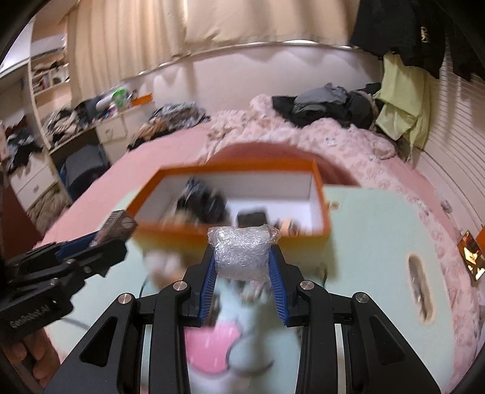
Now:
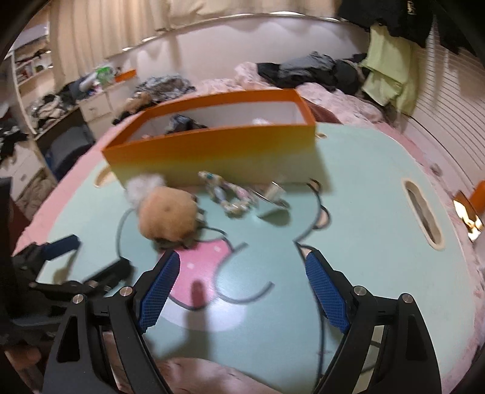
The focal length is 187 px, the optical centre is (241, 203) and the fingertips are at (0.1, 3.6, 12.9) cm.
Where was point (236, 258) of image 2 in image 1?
[245, 342]
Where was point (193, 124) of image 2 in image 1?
[209, 195]
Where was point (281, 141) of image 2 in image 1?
[297, 243]
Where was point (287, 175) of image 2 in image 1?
[297, 264]
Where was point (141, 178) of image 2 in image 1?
[160, 253]
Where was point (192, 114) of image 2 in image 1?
[208, 179]
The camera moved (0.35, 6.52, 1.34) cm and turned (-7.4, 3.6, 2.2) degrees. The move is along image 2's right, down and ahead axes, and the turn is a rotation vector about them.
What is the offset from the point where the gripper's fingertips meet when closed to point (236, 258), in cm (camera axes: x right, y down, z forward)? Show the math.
In image 1: (245, 342)
Lens distortion: too large to triangulate
Depth by eye ≈ 13.9 cm
Right of the camera ≈ -0.4 cm
Down from the camera ≈ 4.3 cm
From the fingertips = (right, down, depth) - fingertips = (-0.4, 4.3, 13.9) - (0.1, 3.6, 12.9) = (-0.5, 0.7, 1.0) cm
Between the fingers? maybe
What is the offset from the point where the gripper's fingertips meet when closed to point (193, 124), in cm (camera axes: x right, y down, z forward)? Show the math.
In image 1: (209, 195)
Lens distortion: too large to triangulate
Depth by eye ≈ 22.4 cm
Right of the camera ≈ -6.3 cm
Down from the camera ≈ -10.4 cm
From the fingertips = (right, down, depth) - fingertips = (-6.3, -10.4, 22.4) - (0.1, 3.6, 12.9) = (-6.4, -14.0, 9.5) cm
Between the fingers? no
